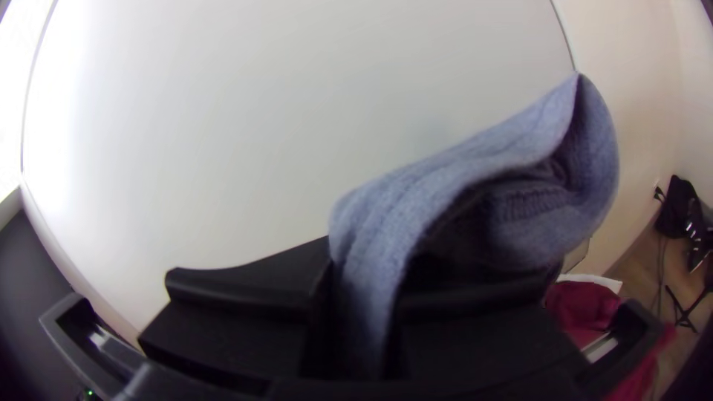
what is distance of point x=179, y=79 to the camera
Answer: 12.1 inches
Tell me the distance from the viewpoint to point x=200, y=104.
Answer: 12.9 inches
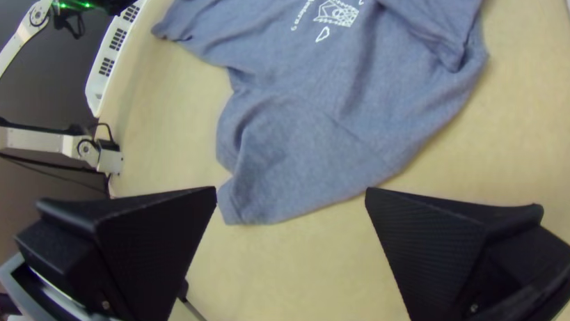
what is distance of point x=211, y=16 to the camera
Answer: 13.8 inches
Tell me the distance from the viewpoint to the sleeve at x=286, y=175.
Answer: 10.0 inches
